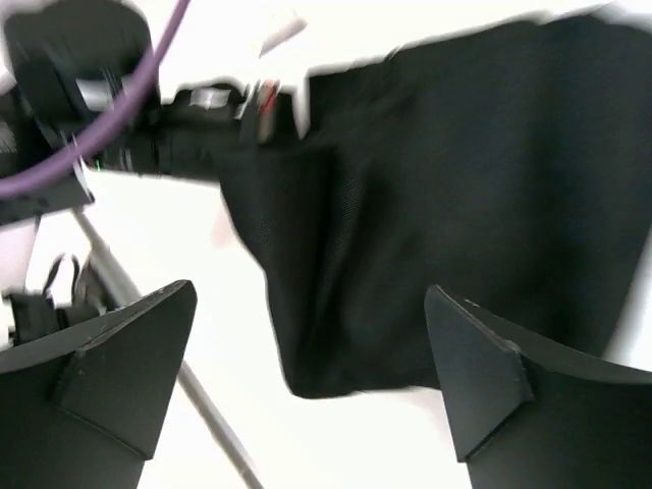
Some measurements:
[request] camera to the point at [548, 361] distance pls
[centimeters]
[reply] 7.9
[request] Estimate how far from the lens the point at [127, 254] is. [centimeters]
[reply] 57.5
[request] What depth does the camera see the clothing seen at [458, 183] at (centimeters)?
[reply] 28.8
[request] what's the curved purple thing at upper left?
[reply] looks like a cable or tube
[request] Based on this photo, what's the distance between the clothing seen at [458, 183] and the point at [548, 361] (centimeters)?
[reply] 22.7
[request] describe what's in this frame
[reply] A dark piece of fabric lies on a bright white surface, with black robotic hardware at its left end and a pair of dark gripper jaws at the bottom corners.
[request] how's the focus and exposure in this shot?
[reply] The background is blurry and the white surface looks overexposed, while the jaws at the bottom are fairly sharp.
